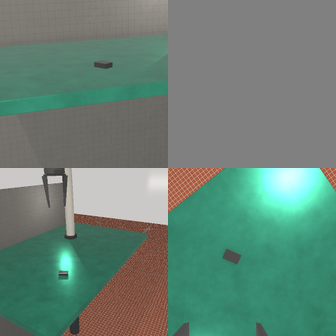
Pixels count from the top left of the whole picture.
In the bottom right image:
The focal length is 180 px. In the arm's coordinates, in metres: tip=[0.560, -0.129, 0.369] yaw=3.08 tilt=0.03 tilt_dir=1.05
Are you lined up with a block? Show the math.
Block: pixel (231, 256)
Going straight down, the gripper lands at: (232, 267)
Gap right in the picture ≈ -0.001 m
Gap up in the picture ≈ 0.032 m
Picture right, in the arm's axes = (cos(yaw), sin(yaw)) = (cos(3.08), sin(3.08)) = (-0.998, 0.062)
Picture up, in the arm's axes = (-sin(yaw), cos(yaw)) = (-0.062, -0.998)
Move = gap right * picture right + gap up * picture up = -0.001 * (-0.998, 0.062) + 0.032 * (-0.062, -0.998) = (-0.001, -0.032) m
New position = tip + move = (0.560, -0.129) + (-0.001, -0.032) = (0.559, -0.161) m
Distance to move = sqrt((-0.001)^2 + (-0.032)^2) = 0.032 m
Lined up (within 0.02 m)? 0.032 >= 0.02, so no
